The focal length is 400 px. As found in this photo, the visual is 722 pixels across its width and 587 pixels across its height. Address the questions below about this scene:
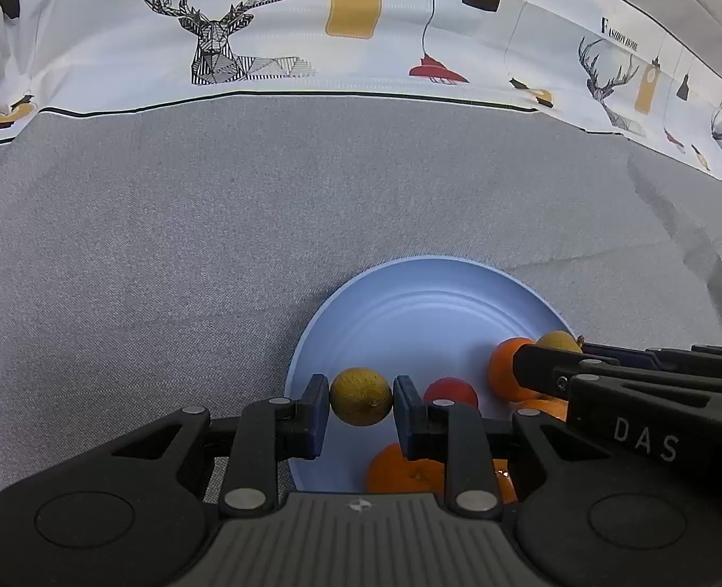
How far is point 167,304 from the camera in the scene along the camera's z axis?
0.679 ft

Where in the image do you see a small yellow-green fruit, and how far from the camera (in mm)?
(361, 396), 144 mm

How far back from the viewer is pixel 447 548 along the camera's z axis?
0.049m

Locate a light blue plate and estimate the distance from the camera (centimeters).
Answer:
(374, 277), 22.2 centimeters

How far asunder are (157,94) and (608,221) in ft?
1.525

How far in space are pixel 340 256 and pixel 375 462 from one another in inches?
5.21

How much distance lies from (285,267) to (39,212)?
0.618 feet

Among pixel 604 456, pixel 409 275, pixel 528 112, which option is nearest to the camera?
pixel 604 456

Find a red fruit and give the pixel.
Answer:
(451,392)

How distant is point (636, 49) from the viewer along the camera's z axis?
48.2 cm

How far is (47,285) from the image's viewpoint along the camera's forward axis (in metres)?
0.187

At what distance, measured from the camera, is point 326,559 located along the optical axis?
47mm

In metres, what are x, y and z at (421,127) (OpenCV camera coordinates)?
(0.057, -0.155, 0.344)

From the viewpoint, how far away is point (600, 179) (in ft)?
1.277

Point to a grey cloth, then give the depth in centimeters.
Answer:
(162,253), 22.2 centimeters

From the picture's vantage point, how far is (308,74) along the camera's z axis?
1.145ft

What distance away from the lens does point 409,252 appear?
0.267m

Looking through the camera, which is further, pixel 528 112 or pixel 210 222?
pixel 528 112

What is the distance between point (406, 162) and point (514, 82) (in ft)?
0.954

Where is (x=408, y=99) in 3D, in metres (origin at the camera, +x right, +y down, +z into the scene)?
(0.048, -0.197, 0.365)

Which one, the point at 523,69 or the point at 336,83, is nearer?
the point at 336,83
